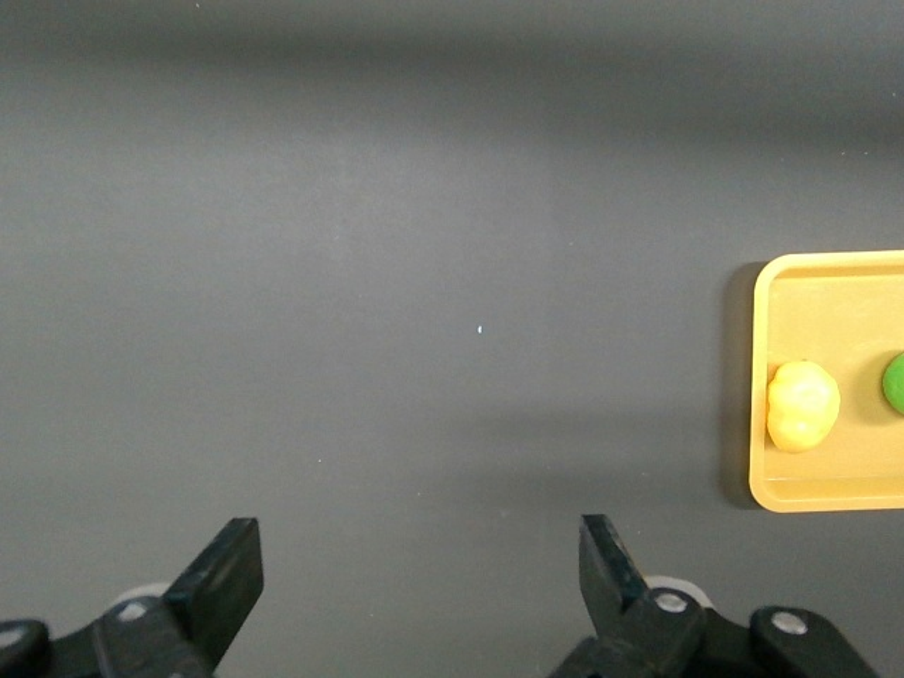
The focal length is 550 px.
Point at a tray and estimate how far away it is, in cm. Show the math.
Pixel: (835, 488)
Edge pixels: (824, 253), (824, 510)
Size in the image = 510 - 253 = 257 px
Physical size ≈ 26.7 cm
Depth = focal length * physical size / size in the image = 550 * 26.7 / 257 = 57.1 cm
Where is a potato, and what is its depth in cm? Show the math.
Pixel: (803, 404)
Edge pixels: (803, 360), (803, 451)
Size in the image = 451 - 360 = 91 px
Physical size ≈ 8.9 cm
Depth = focal length * physical size / size in the image = 550 * 8.9 / 91 = 53.8 cm
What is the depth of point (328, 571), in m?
0.595
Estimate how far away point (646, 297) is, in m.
0.563
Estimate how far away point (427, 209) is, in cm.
55.2
